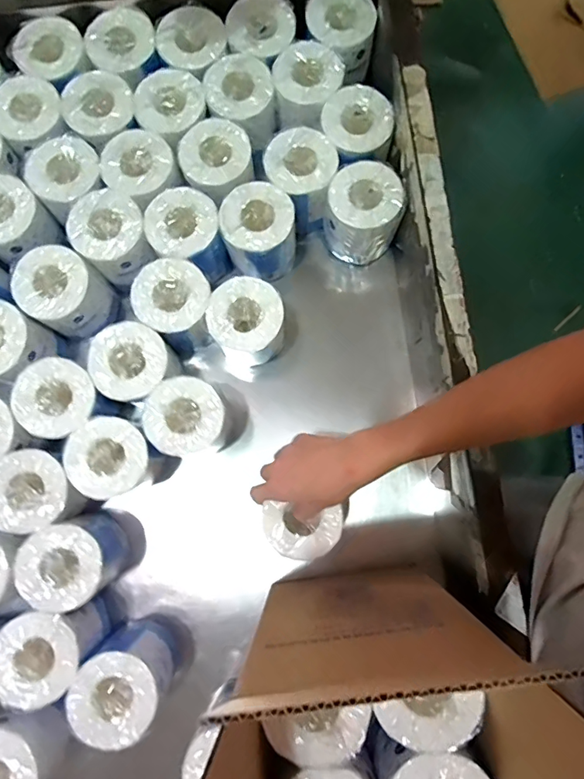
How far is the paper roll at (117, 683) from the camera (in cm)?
56.0
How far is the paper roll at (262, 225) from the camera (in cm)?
65.3
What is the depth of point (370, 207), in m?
0.61
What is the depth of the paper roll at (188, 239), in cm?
65.0
